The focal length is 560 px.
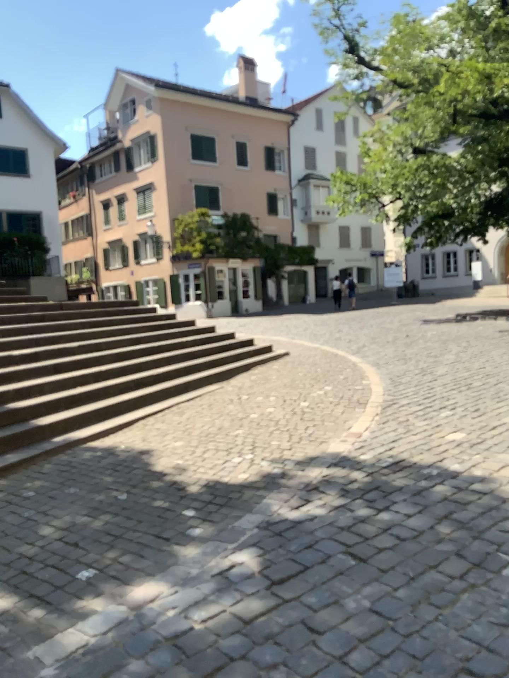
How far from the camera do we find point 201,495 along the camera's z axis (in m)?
4.02

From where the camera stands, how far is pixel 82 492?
4121 mm

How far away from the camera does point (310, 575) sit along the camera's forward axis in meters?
2.85

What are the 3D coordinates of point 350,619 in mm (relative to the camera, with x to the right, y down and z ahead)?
(412, 1235, 2449)

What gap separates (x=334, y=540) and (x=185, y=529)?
93 cm

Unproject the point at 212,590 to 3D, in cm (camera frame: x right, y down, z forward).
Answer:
(-21, 125, 277)

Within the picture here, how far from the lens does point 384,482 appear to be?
4070 millimetres

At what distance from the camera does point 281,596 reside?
8.76ft

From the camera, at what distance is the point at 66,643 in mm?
2418

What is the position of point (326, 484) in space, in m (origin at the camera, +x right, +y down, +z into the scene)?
(0.51, 1.08, 4.09)

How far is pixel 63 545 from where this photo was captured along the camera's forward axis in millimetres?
3340

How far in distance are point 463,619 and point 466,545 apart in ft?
2.30

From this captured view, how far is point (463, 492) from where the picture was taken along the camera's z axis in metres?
3.78

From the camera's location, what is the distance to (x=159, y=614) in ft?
8.55
